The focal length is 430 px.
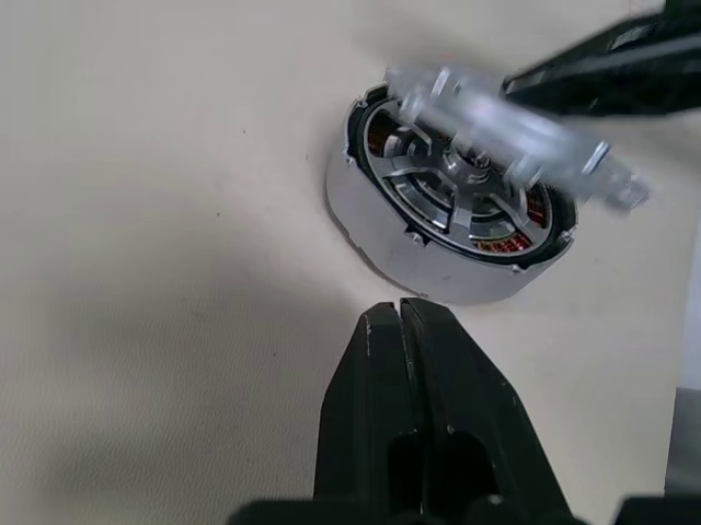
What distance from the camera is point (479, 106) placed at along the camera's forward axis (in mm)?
118

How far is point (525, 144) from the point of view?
116mm

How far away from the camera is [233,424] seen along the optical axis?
10.9 centimetres

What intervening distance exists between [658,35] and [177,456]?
0.526ft

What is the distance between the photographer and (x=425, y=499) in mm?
62

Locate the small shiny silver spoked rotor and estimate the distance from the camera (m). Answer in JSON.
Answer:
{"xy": [444, 201], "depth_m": 0.136}

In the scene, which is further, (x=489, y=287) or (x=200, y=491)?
(x=489, y=287)

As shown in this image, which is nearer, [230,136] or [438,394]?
[438,394]

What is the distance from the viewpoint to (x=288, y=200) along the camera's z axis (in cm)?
15.1

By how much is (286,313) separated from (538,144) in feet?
0.280

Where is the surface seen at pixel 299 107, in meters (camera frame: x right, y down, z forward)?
(-0.021, -0.064, 0.174)

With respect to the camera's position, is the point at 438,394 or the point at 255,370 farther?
the point at 255,370

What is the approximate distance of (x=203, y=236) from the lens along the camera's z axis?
13.3 centimetres

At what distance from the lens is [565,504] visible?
54 mm

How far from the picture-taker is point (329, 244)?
146mm

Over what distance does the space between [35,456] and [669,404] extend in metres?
0.201

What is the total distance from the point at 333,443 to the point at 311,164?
120 millimetres

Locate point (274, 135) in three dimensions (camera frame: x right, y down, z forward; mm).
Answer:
(-29, -50, 163)
